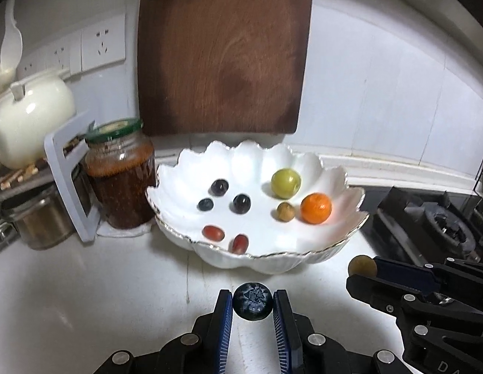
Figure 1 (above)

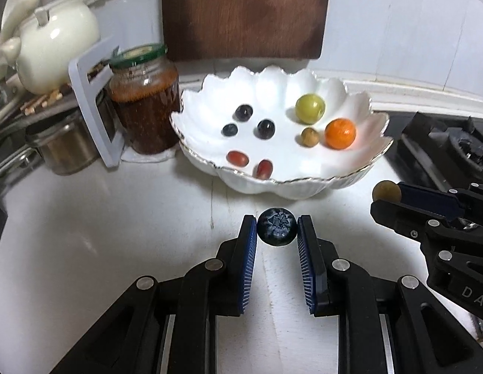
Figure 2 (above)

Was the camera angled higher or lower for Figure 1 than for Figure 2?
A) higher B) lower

A

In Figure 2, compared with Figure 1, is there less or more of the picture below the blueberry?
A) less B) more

B

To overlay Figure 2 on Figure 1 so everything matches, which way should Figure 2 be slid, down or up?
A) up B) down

B

